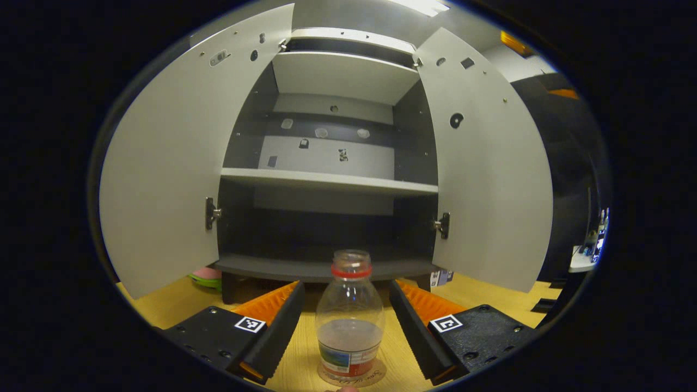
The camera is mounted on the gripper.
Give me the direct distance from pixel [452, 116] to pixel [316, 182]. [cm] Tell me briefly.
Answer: The distance separating pixel [452, 116] and pixel [316, 182] is roughly 34.1 cm.
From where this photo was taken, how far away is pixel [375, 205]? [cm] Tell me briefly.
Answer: From where the picture was taken, pixel [375, 205] is about 57.8 cm away.
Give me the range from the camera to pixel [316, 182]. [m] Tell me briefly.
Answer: Pixel [316, 182] lies at roughly 0.333 m from the camera.
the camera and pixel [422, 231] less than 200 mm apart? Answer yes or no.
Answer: no
